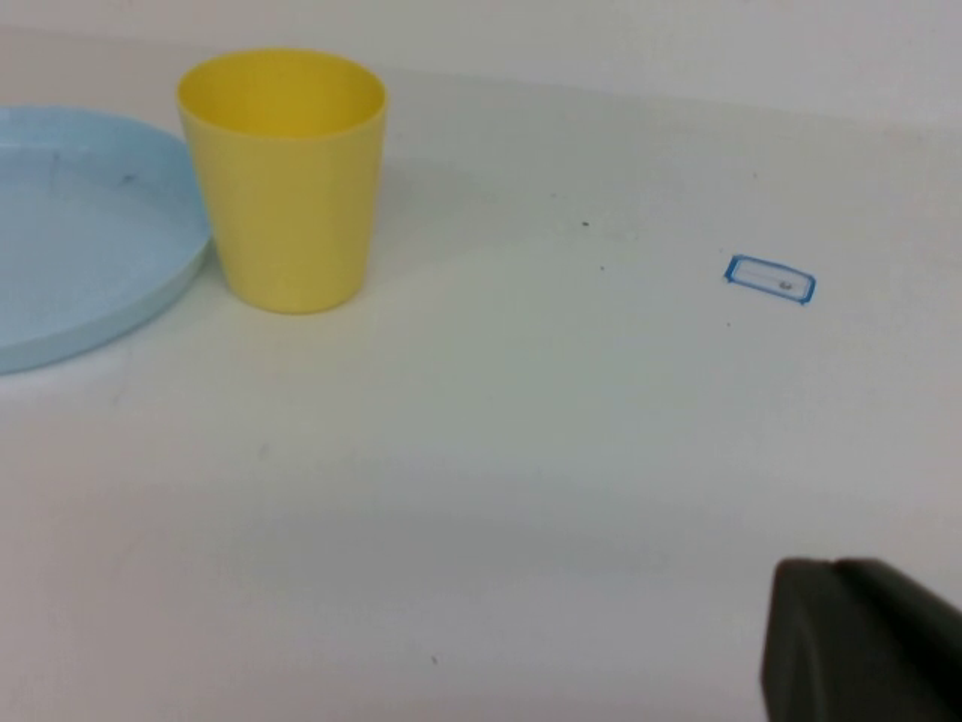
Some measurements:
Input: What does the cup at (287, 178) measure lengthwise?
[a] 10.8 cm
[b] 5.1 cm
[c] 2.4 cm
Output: [a]
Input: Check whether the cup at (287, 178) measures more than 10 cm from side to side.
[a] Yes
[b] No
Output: [b]
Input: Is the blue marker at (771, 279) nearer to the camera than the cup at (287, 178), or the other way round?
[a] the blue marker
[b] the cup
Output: [b]
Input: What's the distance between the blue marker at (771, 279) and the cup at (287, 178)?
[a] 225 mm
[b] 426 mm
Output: [a]
